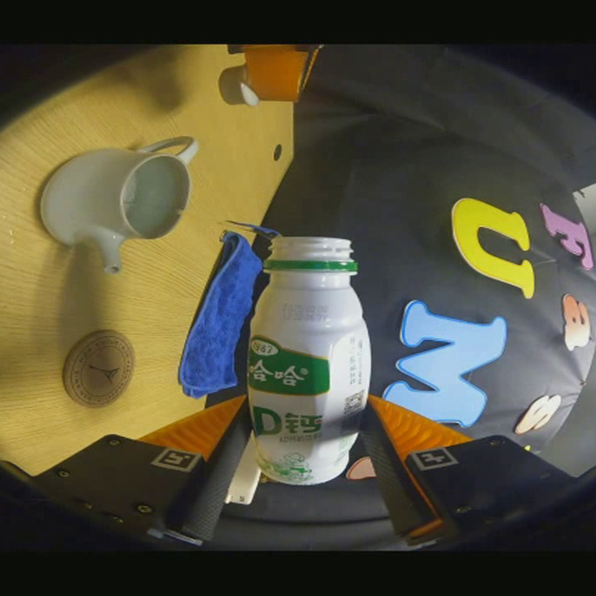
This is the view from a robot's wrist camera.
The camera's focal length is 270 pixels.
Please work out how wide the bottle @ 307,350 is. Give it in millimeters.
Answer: 52 mm
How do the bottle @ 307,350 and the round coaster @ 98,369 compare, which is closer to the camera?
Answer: the bottle
